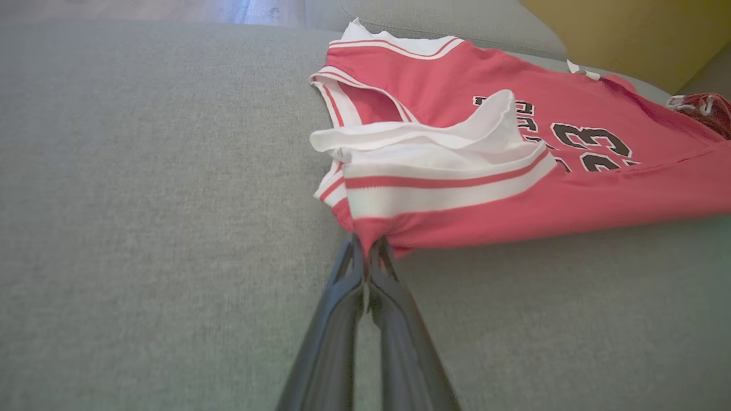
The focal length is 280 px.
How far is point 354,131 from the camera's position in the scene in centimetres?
16.8

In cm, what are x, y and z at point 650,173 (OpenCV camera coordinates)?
(23.7, -3.6, 22.0)

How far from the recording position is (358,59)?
0.260 meters

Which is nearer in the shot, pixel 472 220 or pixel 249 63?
pixel 472 220

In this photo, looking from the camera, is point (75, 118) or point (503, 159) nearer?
point (503, 159)

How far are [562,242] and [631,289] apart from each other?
0.055 meters

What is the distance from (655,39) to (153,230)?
2.951ft

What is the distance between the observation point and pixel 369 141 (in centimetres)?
16.9

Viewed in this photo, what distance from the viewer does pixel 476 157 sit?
14.7cm

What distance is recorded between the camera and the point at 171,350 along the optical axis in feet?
0.381

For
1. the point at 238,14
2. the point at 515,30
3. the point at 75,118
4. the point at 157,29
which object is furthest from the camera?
the point at 238,14

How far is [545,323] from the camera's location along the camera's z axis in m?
0.154

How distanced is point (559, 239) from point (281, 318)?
0.597ft

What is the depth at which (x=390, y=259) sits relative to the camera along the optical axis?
8.7cm

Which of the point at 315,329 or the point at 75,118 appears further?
the point at 75,118

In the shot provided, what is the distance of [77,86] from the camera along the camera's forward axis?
0.195m

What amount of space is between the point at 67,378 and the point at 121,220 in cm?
7.4

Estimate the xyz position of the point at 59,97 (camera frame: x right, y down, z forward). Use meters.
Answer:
(-0.219, -0.086, 0.186)

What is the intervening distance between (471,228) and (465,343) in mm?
62

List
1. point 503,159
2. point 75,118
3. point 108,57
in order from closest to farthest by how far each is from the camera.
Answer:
1. point 503,159
2. point 75,118
3. point 108,57

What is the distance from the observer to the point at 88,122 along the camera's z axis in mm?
175

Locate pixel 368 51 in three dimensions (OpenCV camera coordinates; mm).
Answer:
(3, -160, 265)

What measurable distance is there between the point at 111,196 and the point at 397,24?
519 mm
